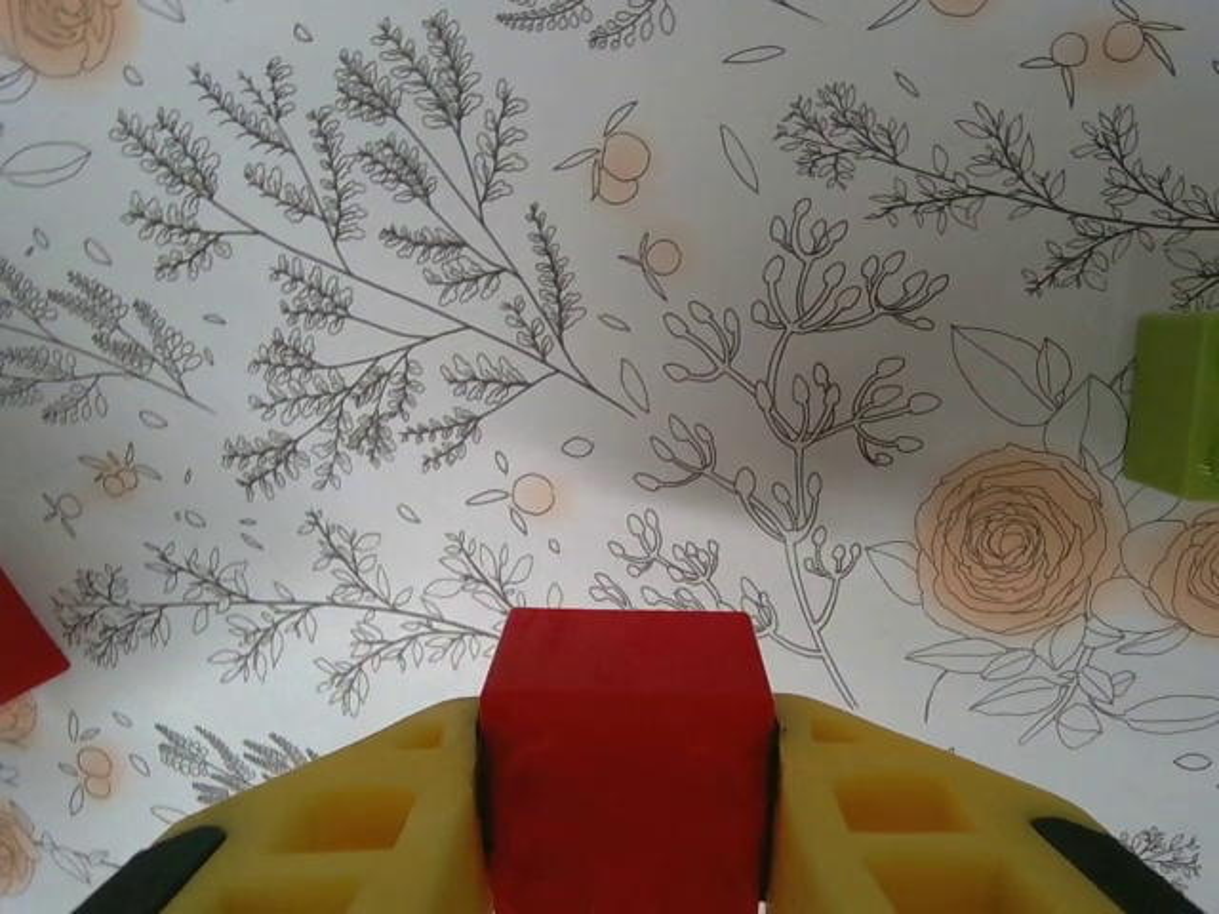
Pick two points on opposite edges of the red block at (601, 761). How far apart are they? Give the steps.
Actual size ≈ 3.1 cm
Edges: (480, 761), (770, 761)
Size in pixels = 770 − 480 = 290 px
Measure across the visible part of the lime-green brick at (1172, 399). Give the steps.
Actual size ≈ 3.1 cm
Edges: (1172, 315), (1172, 492)
Size in pixels = 492 − 315 = 177 px
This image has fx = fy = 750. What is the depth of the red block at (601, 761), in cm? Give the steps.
Depth = focal length × actual size ÷ size in pixels = 750 × 3.1 ÷ 290 = 8.0 cm
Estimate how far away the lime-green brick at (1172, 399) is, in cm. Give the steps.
Depth = focal length × actual size ÷ size in pixels = 750 × 3.1 ÷ 177 = 13.1 cm
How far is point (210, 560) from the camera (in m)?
0.167
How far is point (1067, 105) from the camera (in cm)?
13.3
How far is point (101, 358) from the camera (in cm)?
16.2
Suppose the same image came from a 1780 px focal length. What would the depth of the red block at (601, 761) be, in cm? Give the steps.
Depth = focal length × actual size ÷ size in pixels = 1780 × 3.1 ÷ 290 = 19.0 cm
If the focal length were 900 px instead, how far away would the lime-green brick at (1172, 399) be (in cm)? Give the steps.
Depth = focal length × actual size ÷ size in pixels = 900 × 3.1 ÷ 177 = 15.8 cm
